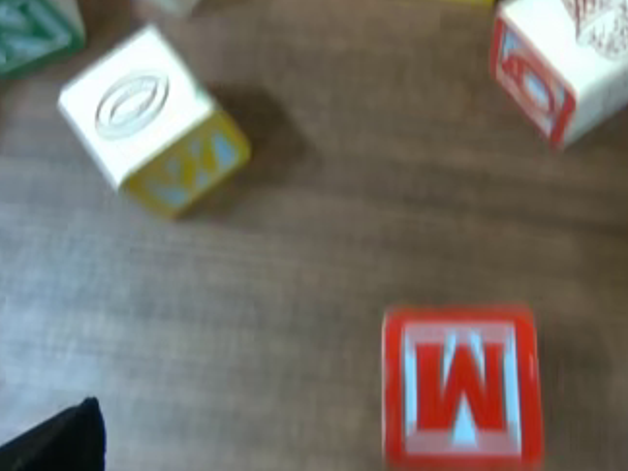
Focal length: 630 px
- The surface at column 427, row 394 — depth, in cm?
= 12.2
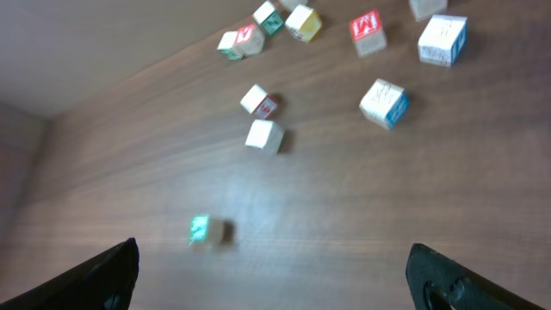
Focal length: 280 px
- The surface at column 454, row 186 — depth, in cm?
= 23.8
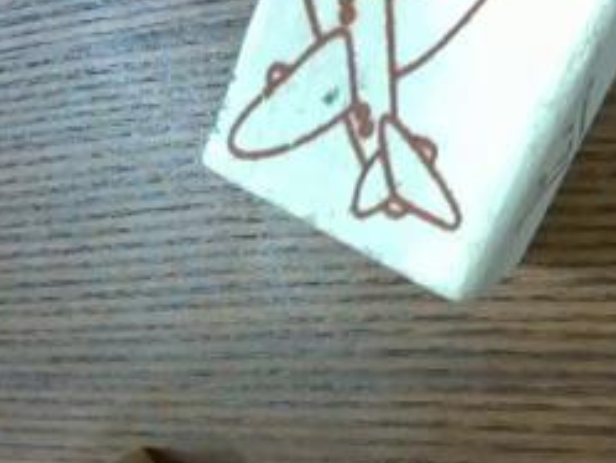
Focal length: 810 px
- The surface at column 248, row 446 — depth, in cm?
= 11.5
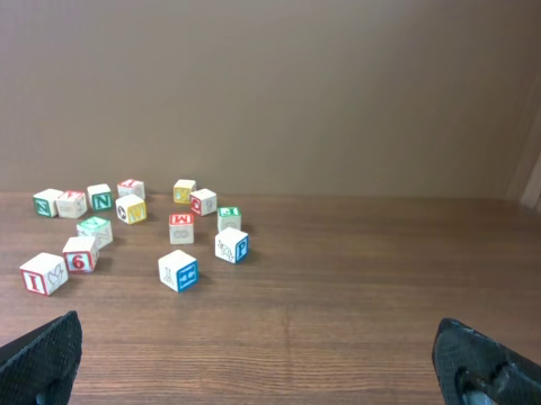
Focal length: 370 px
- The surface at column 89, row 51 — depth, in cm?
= 52.5
